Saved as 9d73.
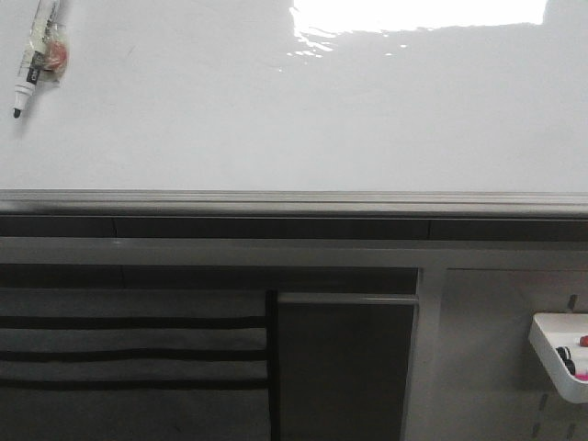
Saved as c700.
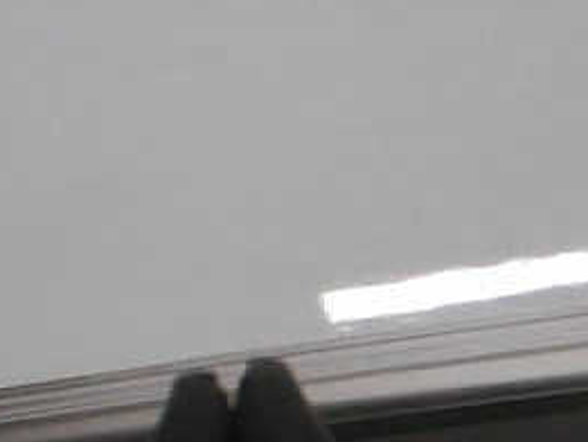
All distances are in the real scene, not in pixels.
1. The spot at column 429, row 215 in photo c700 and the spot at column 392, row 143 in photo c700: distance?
Around 0.022 meters.
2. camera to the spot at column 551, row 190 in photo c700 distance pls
Around 0.300 meters.
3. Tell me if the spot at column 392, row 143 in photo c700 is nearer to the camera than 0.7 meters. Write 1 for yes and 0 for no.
1
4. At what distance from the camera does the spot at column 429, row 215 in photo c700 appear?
Around 0.303 meters.
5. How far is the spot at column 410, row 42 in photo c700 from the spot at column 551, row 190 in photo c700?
Around 0.055 meters.
